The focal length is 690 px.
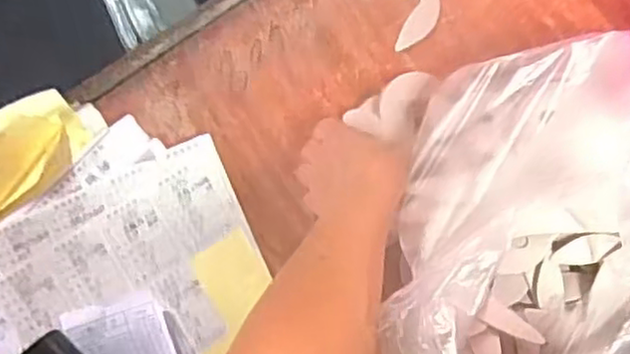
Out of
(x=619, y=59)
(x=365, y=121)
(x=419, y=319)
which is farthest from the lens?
(x=365, y=121)

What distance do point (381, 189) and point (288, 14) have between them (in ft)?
0.722

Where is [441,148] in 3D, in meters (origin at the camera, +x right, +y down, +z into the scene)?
(0.093, -0.021, 0.497)

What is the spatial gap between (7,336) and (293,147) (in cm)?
27.5

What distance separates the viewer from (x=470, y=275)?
34.3 centimetres

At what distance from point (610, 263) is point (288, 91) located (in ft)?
0.994

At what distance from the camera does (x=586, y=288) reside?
488mm

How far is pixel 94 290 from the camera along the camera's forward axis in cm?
59.5

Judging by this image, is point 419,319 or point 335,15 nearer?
point 419,319

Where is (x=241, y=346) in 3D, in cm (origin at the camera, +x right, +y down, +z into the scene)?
(-3.5, 8.3, 34.0)

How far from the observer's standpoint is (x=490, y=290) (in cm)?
49.2

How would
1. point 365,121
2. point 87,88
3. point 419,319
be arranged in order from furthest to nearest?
point 87,88 → point 365,121 → point 419,319

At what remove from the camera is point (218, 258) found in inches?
22.27

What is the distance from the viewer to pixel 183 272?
1.929ft

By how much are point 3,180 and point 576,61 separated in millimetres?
461

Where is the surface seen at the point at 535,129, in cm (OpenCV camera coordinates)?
(15.5, -3.4, 46.5)

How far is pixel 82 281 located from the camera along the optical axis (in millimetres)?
596

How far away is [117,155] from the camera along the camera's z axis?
609 millimetres

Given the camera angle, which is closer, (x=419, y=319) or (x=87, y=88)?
(x=419, y=319)

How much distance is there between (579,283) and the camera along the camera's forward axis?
1.604 feet

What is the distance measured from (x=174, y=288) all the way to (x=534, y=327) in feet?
0.950

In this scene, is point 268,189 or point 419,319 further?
point 268,189

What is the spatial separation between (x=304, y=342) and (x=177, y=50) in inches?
14.67
